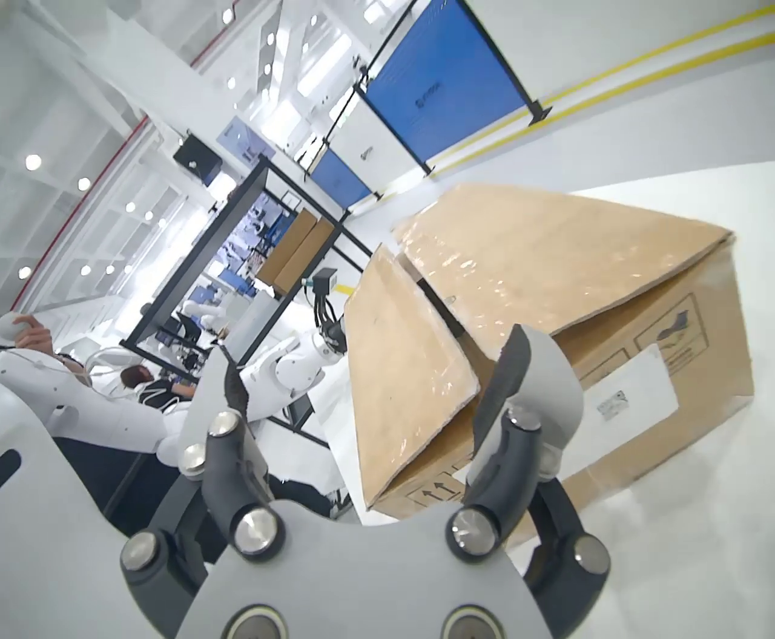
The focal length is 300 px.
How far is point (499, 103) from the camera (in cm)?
203.2
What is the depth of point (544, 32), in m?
1.521
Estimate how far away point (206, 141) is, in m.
3.478
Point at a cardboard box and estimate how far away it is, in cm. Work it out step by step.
Position in the image: (305, 220)
Opposite edges: (263, 281), (310, 212)
Span in the image = √((310 − 263)² + (281 − 212)²) = 83 px
Physical span ≈ 29.3 cm
Depth = focal length × physical span / span in the image = 300 × 29.3 / 83 = 105.9 cm
